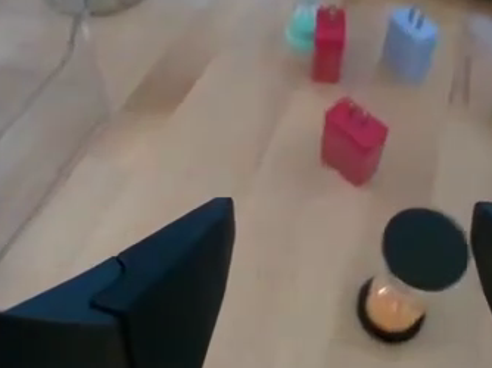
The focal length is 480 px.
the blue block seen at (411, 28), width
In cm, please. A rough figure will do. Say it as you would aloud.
five centimetres
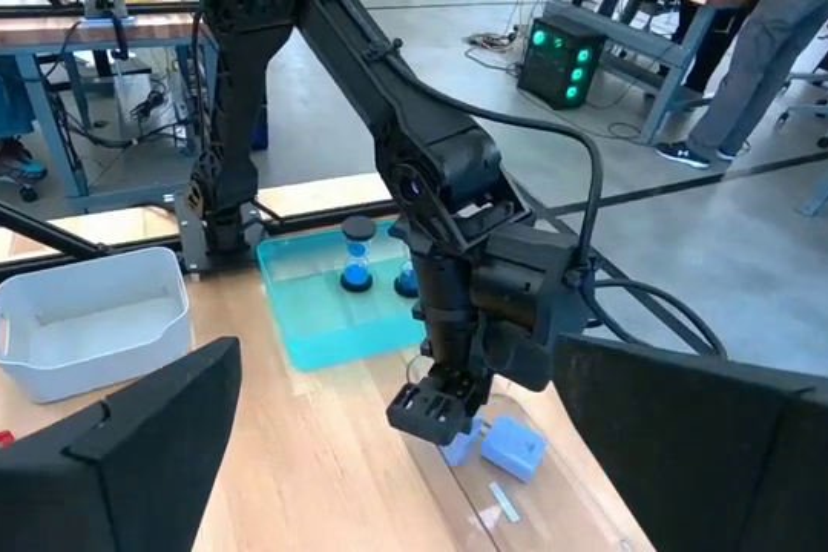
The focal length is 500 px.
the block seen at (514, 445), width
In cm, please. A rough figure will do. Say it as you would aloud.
five centimetres
